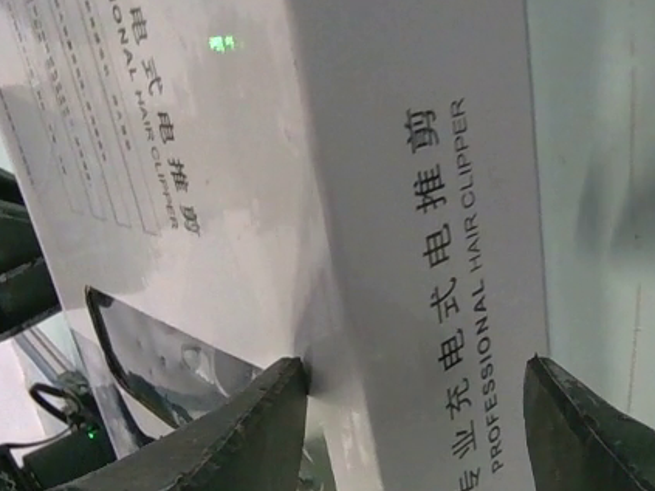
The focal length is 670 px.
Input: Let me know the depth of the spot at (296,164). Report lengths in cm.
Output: 11.9 centimetres
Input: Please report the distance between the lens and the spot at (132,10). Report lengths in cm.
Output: 15.1 centimetres
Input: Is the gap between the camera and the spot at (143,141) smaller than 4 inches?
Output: no
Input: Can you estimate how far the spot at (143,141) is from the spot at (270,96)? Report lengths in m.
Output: 0.061 metres
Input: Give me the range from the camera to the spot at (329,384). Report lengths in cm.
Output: 13.5 centimetres
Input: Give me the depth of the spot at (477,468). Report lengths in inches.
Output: 5.7 inches
